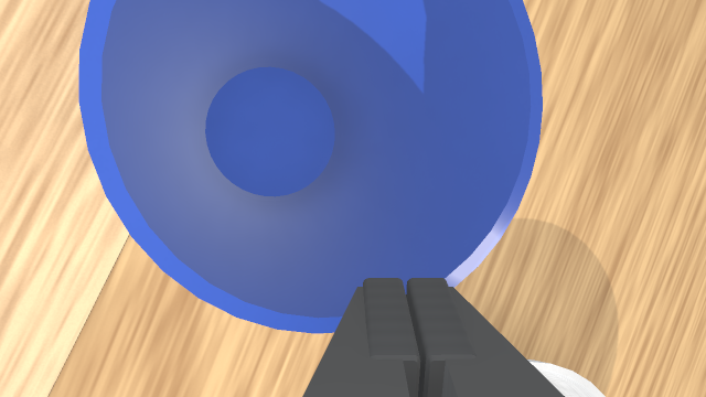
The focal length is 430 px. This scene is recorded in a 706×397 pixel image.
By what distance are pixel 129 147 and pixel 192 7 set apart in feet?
0.126

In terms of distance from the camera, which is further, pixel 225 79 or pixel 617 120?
pixel 617 120

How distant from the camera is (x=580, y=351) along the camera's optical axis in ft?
0.816

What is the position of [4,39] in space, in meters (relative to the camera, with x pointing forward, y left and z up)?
(0.151, 0.122, 0.056)

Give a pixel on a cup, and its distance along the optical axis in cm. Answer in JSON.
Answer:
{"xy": [310, 141], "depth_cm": 18.3}

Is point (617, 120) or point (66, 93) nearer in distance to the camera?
point (66, 93)

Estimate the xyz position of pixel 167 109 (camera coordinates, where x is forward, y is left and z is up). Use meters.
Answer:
(0.106, 0.046, 0.022)

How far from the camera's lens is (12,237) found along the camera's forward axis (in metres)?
0.157

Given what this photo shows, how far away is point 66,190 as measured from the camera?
16.1 cm

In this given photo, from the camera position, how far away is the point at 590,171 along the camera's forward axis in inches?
9.38

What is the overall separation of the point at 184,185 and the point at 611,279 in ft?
0.806

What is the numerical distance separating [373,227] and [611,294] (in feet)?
0.662

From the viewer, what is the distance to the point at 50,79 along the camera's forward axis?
156 mm

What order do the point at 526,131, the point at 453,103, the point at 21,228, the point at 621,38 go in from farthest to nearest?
1. the point at 621,38
2. the point at 21,228
3. the point at 453,103
4. the point at 526,131

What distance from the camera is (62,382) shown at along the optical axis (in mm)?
169

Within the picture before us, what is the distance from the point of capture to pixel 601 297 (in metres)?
0.250

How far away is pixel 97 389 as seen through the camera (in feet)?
0.568

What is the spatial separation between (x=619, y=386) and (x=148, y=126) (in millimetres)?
296
